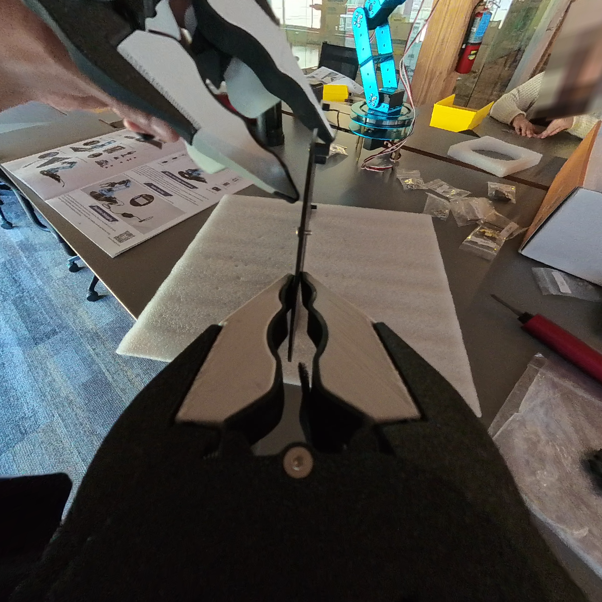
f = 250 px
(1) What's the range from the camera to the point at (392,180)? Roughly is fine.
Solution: 44cm, roughly.
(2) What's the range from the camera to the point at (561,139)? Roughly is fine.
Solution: 126cm, roughly.
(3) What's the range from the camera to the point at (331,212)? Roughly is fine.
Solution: 37cm, roughly.
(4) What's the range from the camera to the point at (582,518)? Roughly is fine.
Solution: 16cm, roughly.
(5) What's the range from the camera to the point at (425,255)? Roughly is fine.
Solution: 31cm, roughly.
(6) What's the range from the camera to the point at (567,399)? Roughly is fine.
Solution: 20cm, roughly.
